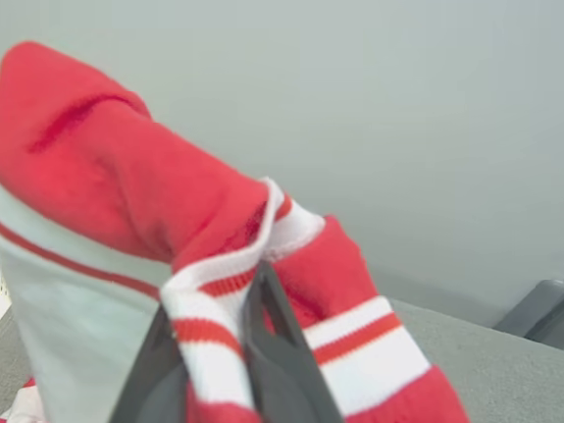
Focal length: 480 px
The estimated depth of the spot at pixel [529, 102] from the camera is 58 centimeters.
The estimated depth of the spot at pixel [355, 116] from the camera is 64 centimeters.
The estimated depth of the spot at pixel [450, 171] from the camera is 66 centimeters.
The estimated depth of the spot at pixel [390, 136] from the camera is 65 centimeters.
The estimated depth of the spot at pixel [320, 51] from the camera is 60 centimeters.
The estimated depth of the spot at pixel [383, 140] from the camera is 66 centimeters.
